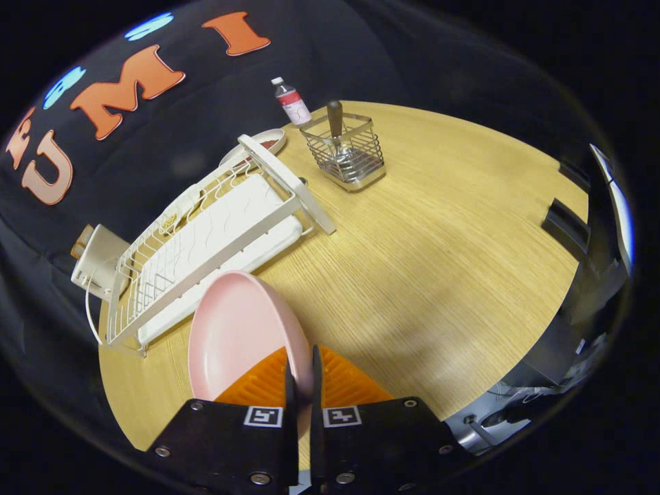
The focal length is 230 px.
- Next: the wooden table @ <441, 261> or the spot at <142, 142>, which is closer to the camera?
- the wooden table @ <441, 261>
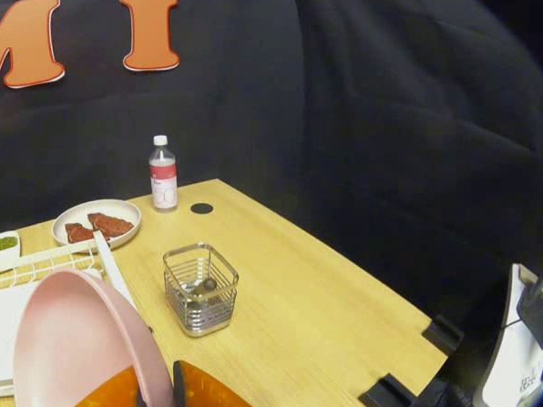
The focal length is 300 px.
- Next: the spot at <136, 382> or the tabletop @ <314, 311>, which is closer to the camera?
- the spot at <136, 382>
